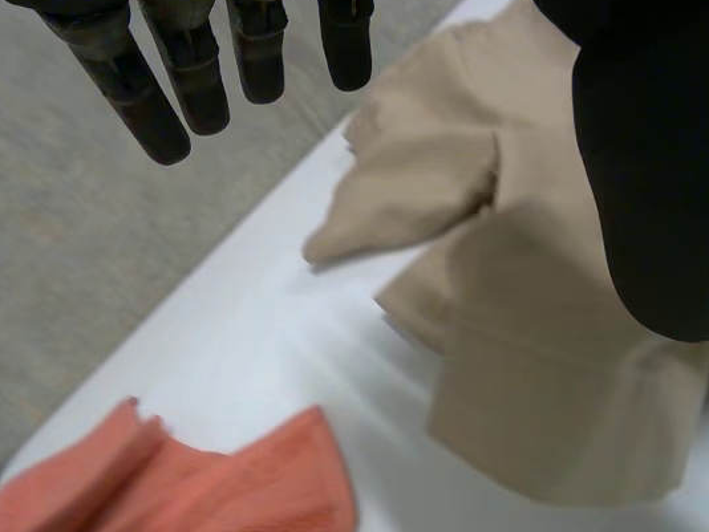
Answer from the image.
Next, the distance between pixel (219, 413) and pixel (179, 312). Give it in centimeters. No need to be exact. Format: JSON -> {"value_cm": 23}
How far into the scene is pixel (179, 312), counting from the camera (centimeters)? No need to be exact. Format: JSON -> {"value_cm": 57}
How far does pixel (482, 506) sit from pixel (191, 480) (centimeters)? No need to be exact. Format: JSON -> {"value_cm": 17}
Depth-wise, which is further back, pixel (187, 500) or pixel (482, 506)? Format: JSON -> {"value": "pixel (187, 500)"}
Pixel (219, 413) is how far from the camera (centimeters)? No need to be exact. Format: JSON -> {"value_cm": 37}
